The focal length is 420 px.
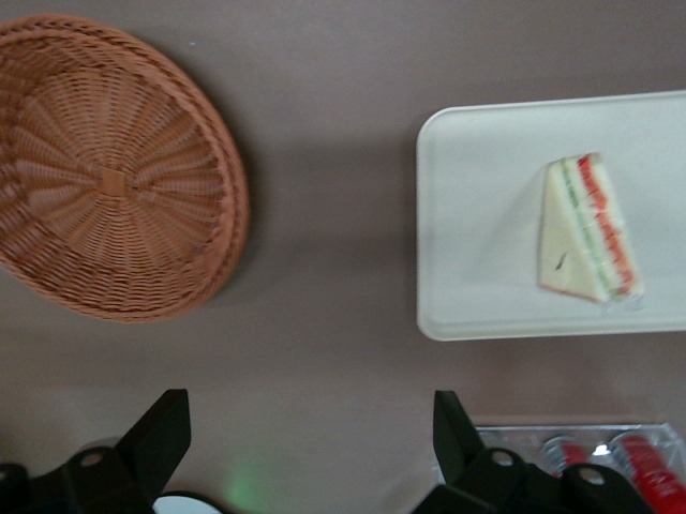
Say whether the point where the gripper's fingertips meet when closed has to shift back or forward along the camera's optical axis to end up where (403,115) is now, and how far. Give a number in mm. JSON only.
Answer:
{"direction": "forward", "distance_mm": 242}

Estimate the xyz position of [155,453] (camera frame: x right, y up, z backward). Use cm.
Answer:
(-5.6, -5.6, -12.1)

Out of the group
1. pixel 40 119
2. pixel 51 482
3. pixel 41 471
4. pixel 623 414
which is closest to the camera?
pixel 51 482

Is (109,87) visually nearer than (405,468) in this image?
Yes

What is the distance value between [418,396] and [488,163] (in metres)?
0.313

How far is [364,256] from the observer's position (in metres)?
0.470

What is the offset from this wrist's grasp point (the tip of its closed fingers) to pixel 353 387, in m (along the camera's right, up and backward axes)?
(0.022, -0.113, -0.387)

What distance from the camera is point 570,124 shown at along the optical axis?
0.401 metres

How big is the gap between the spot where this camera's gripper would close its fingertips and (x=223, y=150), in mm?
273

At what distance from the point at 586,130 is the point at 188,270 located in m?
0.436

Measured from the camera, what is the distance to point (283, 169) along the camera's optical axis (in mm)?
432

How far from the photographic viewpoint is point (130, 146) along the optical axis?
409 mm

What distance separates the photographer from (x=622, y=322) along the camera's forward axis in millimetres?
493

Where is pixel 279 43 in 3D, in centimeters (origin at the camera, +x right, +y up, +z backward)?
(-6.2, 20.3, -38.3)

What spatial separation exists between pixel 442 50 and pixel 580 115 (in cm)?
14.8

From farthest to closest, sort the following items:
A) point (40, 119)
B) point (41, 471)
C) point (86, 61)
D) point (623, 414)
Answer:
1. point (41, 471)
2. point (623, 414)
3. point (40, 119)
4. point (86, 61)

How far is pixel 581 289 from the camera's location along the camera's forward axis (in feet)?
1.269

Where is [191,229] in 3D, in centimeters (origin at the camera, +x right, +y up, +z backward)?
(-16.7, 3.6, -44.7)

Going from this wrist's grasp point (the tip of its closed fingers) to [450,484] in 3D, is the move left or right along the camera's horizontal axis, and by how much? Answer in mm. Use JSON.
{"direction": "right", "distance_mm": 35}

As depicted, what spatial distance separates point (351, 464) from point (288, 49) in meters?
0.550

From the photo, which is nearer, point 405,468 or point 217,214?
point 217,214

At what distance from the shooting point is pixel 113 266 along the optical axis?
1.547 feet

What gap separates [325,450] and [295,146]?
43.1 cm

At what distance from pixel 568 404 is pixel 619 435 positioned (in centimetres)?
8.4

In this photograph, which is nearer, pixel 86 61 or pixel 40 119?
pixel 86 61

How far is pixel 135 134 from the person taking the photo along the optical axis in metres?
0.405

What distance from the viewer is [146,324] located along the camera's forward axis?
20.54 inches
